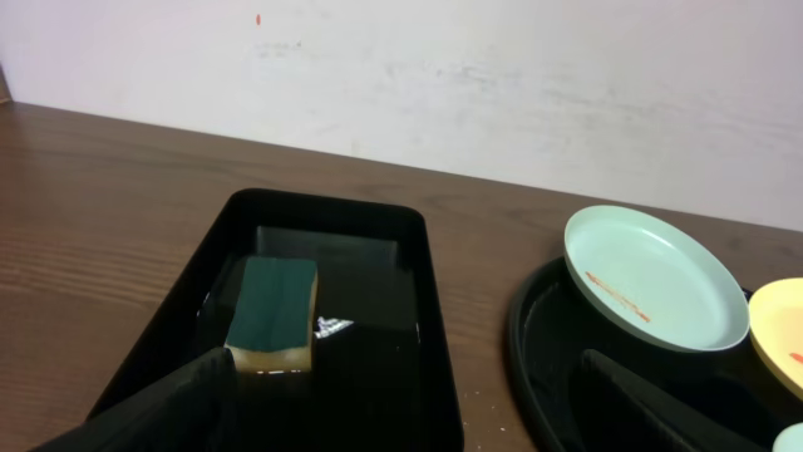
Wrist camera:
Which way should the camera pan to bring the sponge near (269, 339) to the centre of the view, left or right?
left
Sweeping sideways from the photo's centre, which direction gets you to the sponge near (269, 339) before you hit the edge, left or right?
left
